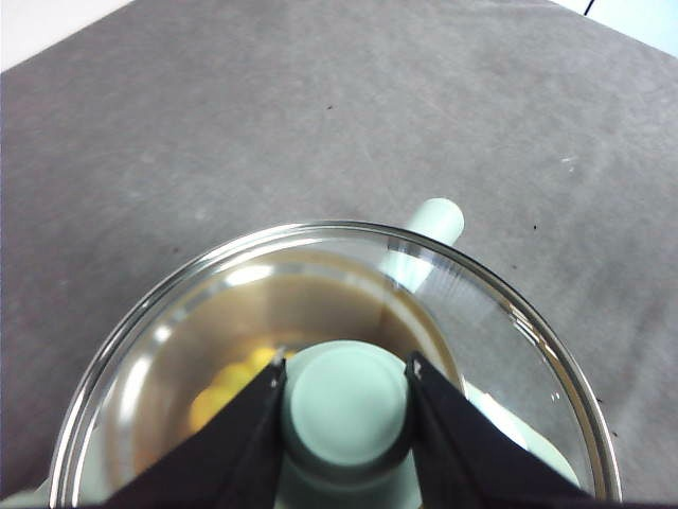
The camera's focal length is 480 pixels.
### How far into the scene is the surface at (625,371), counting from the camera?
[A] 38.3 cm [B] 20.8 cm
A

### How far into the scene is the surface at (224,183), counting from the camera?
[A] 86.7 cm [B] 44.3 cm
B

### How far into the scene is the surface at (165,104), counting from the camera?
[A] 71.5 cm [B] 48.9 cm [C] 104.5 cm [D] 33.4 cm
B

### How far into the scene is the surface at (144,54), counting from the camera?
[A] 103.2 cm [B] 203.0 cm [C] 26.7 cm [D] 52.5 cm
D

### How far into the scene is the surface at (145,194), counting from the camera?
[A] 42.9 cm [B] 16.7 cm [C] 26.7 cm
A

### How far into the scene is the surface at (393,396), counting from the camera?
[A] 10.4 cm [B] 17.1 cm
A

### The surface at (644,354): more than 100 cm from the lens or not?
[A] Yes [B] No
B

